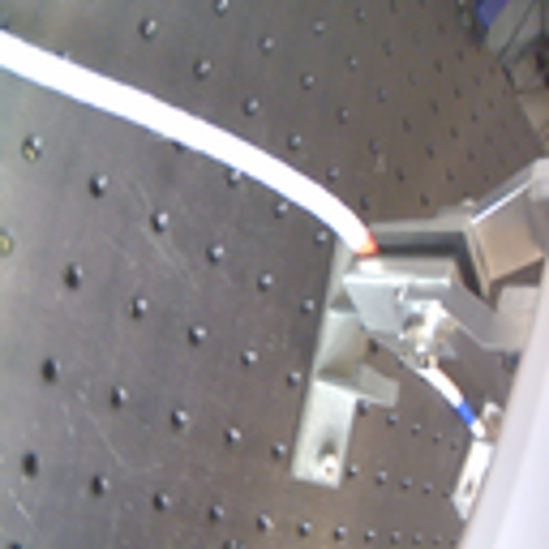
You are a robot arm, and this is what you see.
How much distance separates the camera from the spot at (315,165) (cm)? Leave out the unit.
20.9
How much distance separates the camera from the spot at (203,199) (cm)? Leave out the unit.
17.4
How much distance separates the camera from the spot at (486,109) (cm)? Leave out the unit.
31.9
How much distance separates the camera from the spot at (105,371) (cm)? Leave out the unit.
15.0
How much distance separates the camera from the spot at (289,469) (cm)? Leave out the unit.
19.9
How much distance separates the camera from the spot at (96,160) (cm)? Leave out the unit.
14.9
